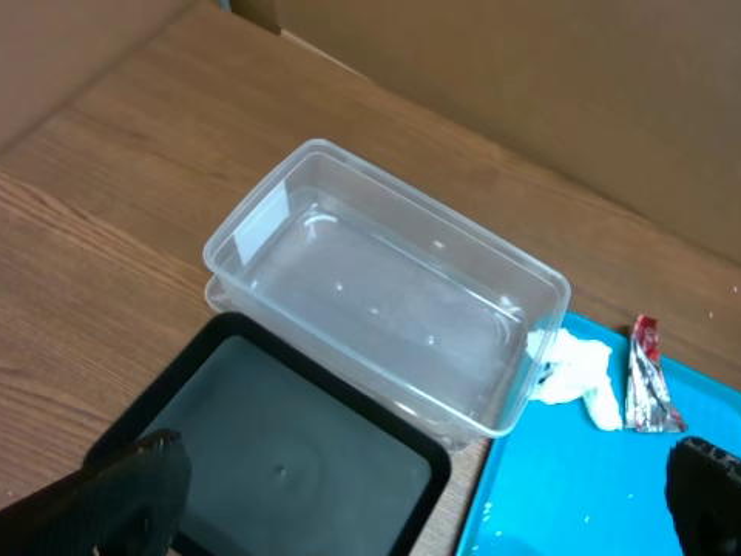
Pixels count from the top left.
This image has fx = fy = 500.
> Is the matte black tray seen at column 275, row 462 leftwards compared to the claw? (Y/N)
Y
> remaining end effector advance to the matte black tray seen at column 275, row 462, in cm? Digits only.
26.9
